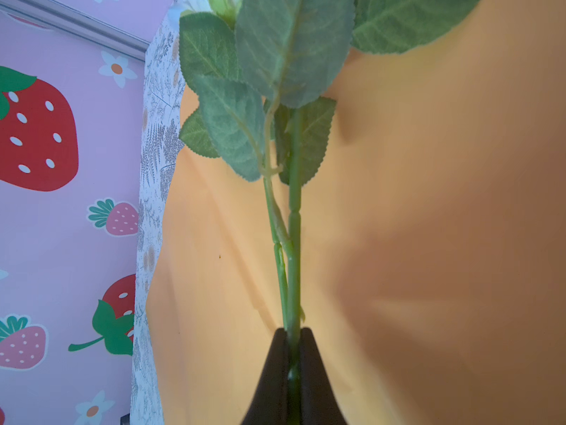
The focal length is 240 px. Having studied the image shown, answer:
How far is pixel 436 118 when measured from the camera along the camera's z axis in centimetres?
7.9

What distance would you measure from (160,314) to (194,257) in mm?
151

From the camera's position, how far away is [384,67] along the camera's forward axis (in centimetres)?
9.2

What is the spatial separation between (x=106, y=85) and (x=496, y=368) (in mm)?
647

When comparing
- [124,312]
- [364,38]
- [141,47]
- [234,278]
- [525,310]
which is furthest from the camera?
[124,312]

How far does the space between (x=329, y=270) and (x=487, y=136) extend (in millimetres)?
78

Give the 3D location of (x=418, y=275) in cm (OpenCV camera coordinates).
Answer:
(4.9, 2.1, 8.4)

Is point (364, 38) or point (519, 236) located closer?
point (519, 236)

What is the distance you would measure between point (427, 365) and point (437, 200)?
54 mm

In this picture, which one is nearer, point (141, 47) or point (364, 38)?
point (364, 38)

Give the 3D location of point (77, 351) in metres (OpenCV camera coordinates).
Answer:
(-0.392, 0.249, 0.484)

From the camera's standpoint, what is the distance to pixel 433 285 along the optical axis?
8.0cm

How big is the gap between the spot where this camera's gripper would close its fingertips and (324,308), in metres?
0.03

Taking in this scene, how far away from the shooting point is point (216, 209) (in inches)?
8.24

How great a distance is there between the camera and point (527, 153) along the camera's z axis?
0.06m

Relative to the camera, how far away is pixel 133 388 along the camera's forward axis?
0.47 m

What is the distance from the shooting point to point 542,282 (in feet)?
0.20

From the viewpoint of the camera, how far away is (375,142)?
96 mm

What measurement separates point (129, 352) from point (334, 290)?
606mm

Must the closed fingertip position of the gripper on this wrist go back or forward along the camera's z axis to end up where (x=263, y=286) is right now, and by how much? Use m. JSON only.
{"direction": "forward", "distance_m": 0.061}

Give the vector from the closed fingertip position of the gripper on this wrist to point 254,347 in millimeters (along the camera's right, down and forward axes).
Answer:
(-23, 37, 68)

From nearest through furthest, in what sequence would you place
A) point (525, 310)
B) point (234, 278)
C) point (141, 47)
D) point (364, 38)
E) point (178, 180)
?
1. point (525, 310)
2. point (364, 38)
3. point (234, 278)
4. point (178, 180)
5. point (141, 47)

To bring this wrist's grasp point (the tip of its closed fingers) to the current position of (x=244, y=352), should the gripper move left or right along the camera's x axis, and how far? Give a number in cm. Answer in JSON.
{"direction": "left", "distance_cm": 3.0}

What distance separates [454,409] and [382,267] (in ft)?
0.15

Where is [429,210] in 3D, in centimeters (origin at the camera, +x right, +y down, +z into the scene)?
(5.1, -0.1, 8.1)

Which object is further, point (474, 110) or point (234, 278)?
point (234, 278)

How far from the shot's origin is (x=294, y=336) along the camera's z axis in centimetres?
8.8
